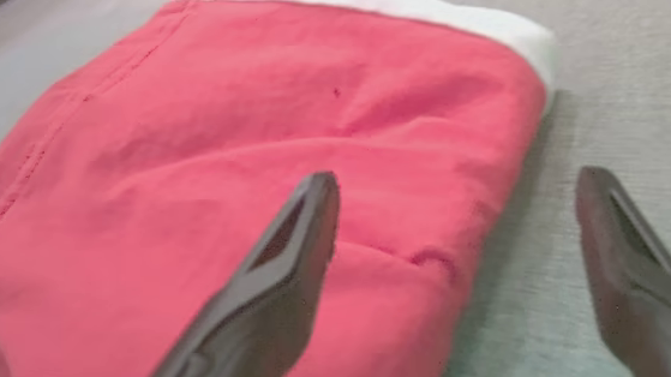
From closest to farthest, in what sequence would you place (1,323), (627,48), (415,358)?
(415,358) → (1,323) → (627,48)

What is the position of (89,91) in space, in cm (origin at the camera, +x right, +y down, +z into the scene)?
(-8.0, -3.3, 21.2)

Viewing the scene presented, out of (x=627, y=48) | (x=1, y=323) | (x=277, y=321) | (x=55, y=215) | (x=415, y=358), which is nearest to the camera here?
(x=277, y=321)

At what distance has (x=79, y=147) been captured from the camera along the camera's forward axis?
0.195 meters

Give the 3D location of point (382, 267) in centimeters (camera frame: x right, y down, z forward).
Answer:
(1.1, 1.7, 13.3)

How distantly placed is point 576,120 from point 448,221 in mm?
77

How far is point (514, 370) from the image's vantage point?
135 mm

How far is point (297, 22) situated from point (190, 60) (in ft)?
0.127

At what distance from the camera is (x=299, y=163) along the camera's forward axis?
0.566 ft

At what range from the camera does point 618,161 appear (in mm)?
165

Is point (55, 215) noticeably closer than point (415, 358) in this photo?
No

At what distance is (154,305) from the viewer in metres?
0.149

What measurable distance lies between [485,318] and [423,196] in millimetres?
35

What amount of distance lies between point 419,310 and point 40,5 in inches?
83.28

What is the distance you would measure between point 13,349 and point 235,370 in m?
0.093

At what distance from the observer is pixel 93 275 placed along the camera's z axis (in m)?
0.162

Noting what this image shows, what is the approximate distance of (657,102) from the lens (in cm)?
17.7

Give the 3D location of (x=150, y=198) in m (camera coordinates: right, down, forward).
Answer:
(-0.050, 0.002, 0.176)

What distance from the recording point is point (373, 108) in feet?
0.586

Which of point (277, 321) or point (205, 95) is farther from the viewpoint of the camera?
point (205, 95)

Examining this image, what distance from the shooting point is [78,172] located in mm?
190

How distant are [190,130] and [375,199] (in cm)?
7.1
